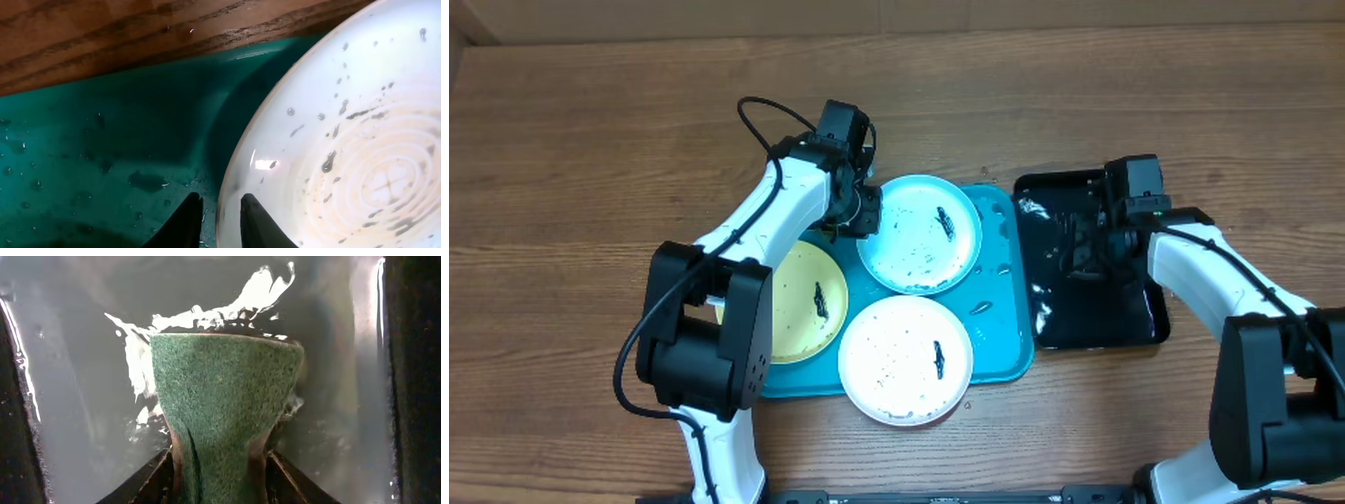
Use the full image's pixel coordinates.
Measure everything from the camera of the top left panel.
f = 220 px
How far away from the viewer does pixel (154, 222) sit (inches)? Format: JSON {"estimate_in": 4.7}
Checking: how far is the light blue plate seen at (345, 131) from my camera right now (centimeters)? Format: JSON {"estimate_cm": 10.4}
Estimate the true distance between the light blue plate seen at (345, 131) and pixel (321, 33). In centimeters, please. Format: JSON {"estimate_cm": 4.8}
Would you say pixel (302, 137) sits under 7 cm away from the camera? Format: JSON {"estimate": false}
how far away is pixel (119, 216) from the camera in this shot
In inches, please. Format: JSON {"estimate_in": 4.6}
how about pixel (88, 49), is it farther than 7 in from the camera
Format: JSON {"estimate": false}
